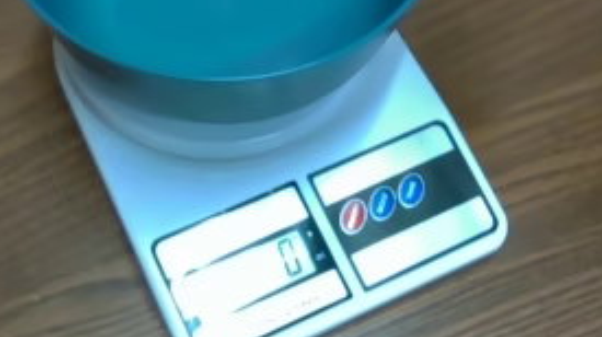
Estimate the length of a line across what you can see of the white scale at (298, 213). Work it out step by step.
True size: about 14.8 cm
Edges: (124, 221), (425, 78)
Size in pixels = sqrt((425 - 124)^2 + (221 - 78)^2) = 333 px
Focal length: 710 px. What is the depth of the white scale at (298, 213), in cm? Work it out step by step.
Depth = focal length * true size / size in pixels = 710 * 14.8 / 333 = 31.6 cm
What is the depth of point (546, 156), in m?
0.337
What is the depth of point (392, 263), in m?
0.300
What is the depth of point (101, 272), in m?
0.311
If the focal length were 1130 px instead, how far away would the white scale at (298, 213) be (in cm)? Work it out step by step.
Depth = focal length * true size / size in pixels = 1130 * 14.8 / 333 = 50.2 cm
